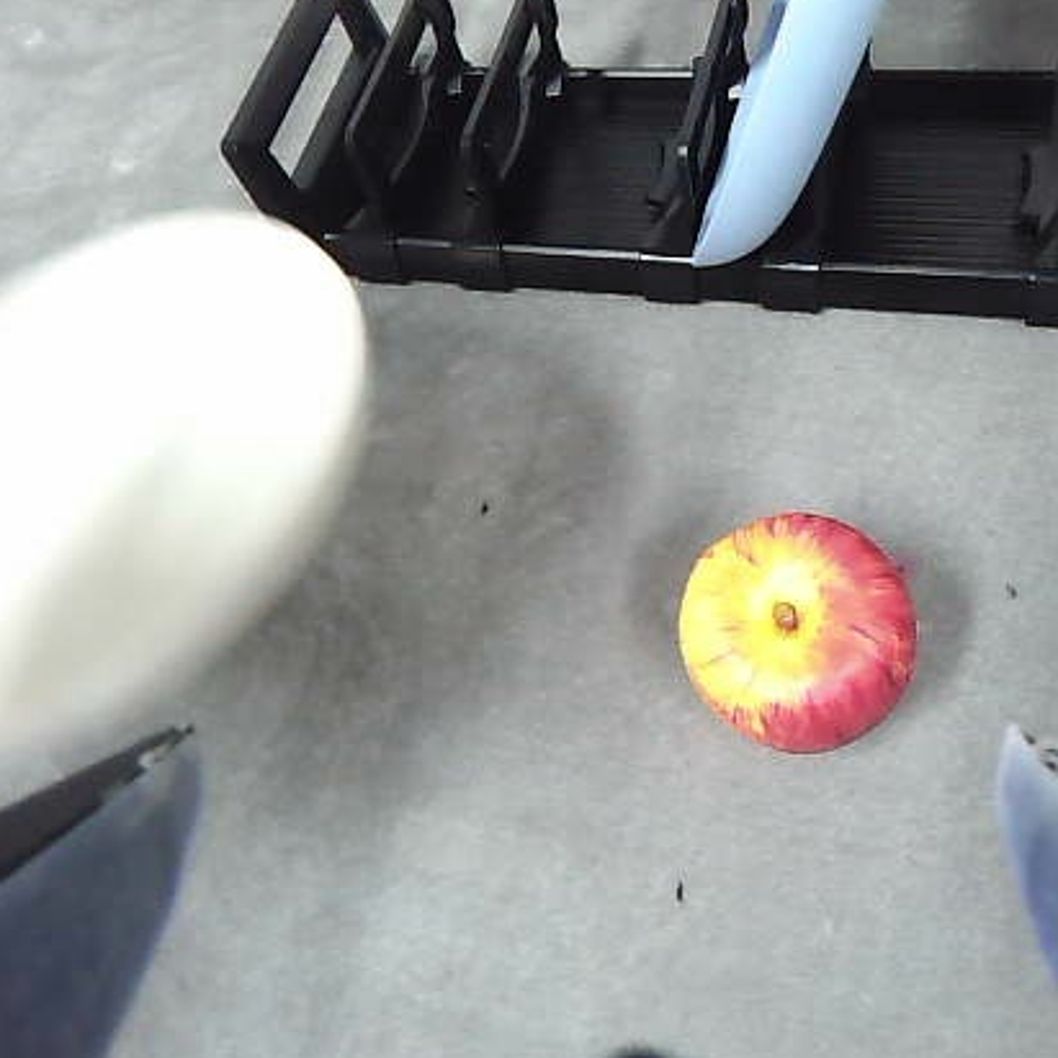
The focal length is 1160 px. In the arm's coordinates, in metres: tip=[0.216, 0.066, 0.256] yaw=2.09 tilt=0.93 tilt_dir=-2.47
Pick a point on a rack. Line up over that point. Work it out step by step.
Rack: pixel (559, 166)
Spot straight below the gripper: (777, 1052)
Offset right in the image ~ -0.074 m
Offset up in the image ~ 0.362 m
Image right, in the arm's axes = (cos(yaw), sin(yaw)) = (cos(2.09), sin(2.09)) = (-0.496, 0.868)
Image up, in the arm's axes = (-sin(yaw), cos(yaw)) = (-0.868, -0.496)
Move = offset right * image right + offset up * image up = -0.074 * (-0.496, 0.868) + 0.362 * (-0.868, -0.496) = (-0.278, -0.244) m
Goal = tip + move = (0.216, 0.066) + (-0.278, -0.244) = (-0.062, -0.178) m
Distance to move = sqrt((-0.278)**2 + (-0.244)**2) = 0.370 m
Lined up before moving (within 0.02 m)? 0.370 >= 0.02, so no
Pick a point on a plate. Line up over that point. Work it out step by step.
Plate: pixel (81, 513)
Spot straight below the gripper: (777, 1052)
Offset right in the image ~ -0.192 m
Offset up in the image ~ 0.137 m
Image right, in the arm's axes = (cos(yaw), sin(yaw)) = (cos(2.09), sin(2.09)) = (-0.496, 0.868)
Image up, in the arm's axes = (-sin(yaw), cos(yaw)) = (-0.868, -0.496)
Move = offset right * image right + offset up * image up = -0.192 * (-0.496, 0.868) + 0.137 * (-0.868, -0.496) = (-0.024, -0.235) m
Goal = tip + move = (0.216, 0.066) + (-0.024, -0.235) = (0.192, -0.169) m
Distance to move = sqrt((-0.024)**2 + (-0.235)**2) = 0.236 m
Lined up before moving (within 0.02 m)? 0.236 >= 0.02, so no
